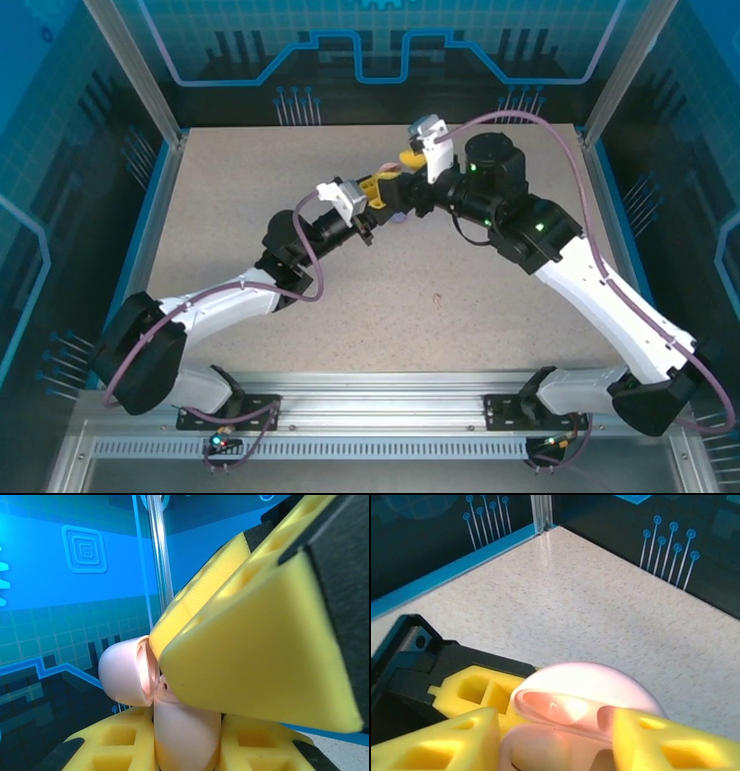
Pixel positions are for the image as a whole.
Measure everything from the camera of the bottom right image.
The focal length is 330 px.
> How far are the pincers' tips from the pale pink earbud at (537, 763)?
0.5 inches
